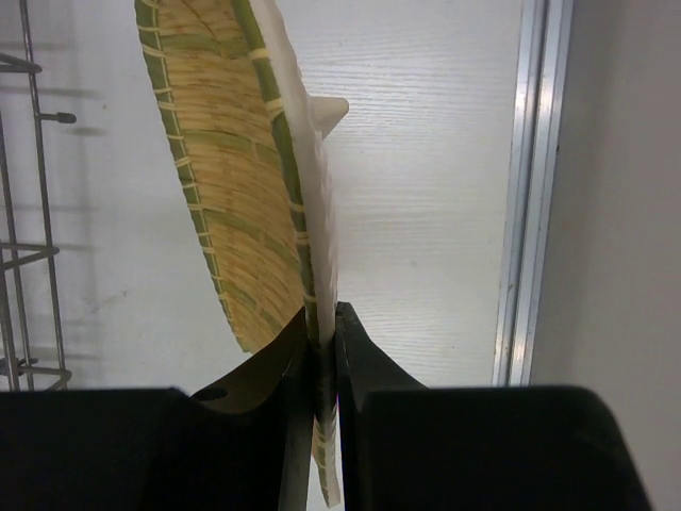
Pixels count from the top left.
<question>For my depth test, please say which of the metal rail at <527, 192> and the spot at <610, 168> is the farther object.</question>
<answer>The metal rail at <527, 192></answer>
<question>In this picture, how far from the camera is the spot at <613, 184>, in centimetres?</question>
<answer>26.5 cm</answer>
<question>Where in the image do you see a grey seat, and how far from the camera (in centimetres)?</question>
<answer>No grey seat in this image</answer>
